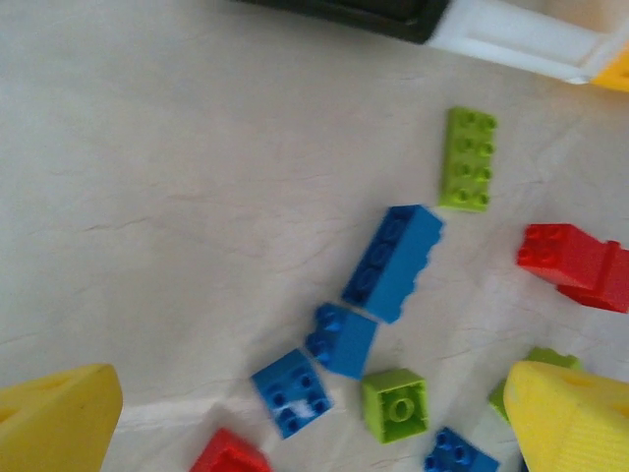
If you flipped this picture across its vertical axis, on which side of the red lego at (x=562, y=255) would the blue lego at (x=378, y=287) be: right or left? Answer: Right
Suppose the image is mirrored top-to-bottom; is the yellow-green lego at (x=470, y=147) then positioned lower in it than the blue lego at (x=378, y=287)? Answer: Yes
If someone slid the yellow-green lego at (x=470, y=147) farther out on the gripper's same side, would it move left or right as seen by the camera? Answer: Right
Does moving the red lego at (x=562, y=255) a short way to the left in the image take it farther from the blue lego at (x=378, y=287)? Answer: No
